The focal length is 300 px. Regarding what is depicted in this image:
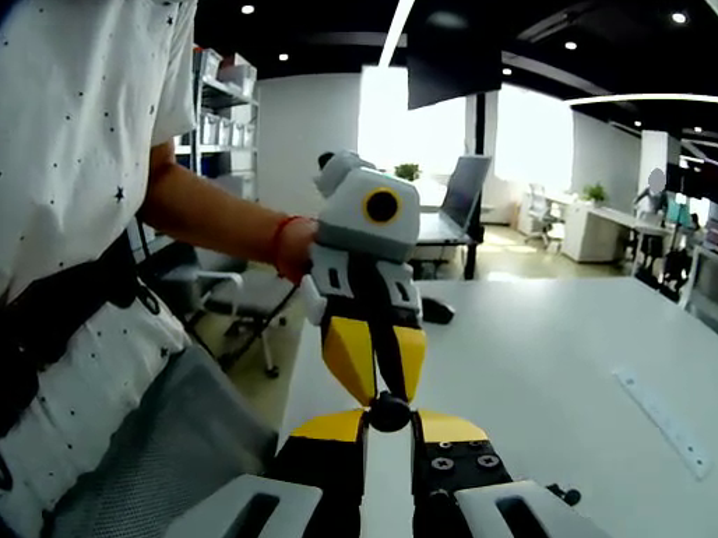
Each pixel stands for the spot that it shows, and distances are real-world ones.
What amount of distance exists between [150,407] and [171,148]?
0.310 m

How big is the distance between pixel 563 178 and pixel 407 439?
18.218 feet

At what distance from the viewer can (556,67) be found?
269.1 cm

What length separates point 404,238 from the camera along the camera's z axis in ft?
0.766

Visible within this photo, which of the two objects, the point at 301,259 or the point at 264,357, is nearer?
the point at 301,259

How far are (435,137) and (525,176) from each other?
173.7 centimetres

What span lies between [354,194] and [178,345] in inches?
9.13

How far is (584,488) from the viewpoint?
20.3 cm

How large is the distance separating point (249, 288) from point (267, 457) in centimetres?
124.9

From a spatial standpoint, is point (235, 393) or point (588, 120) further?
point (588, 120)

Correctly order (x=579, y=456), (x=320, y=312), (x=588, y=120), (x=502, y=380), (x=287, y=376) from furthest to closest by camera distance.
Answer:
(x=588, y=120)
(x=287, y=376)
(x=502, y=380)
(x=579, y=456)
(x=320, y=312)

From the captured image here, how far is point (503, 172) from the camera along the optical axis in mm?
4248

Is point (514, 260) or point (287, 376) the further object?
point (514, 260)

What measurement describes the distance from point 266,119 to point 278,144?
0.447 meters

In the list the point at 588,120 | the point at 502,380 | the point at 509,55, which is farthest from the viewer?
the point at 588,120

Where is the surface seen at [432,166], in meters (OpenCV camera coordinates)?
(1.073, -1.523, 4.132)

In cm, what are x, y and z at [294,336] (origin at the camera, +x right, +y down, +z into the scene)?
(-41.4, 42.2, 181.5)

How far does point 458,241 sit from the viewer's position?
2.630ft

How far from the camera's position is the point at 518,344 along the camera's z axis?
19.79 inches

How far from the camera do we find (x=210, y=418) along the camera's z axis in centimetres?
26.8

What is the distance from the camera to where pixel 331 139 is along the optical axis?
3949mm

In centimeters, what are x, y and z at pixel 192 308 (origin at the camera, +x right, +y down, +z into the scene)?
(-107.4, 24.6, 167.7)

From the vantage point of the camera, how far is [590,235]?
2990 mm
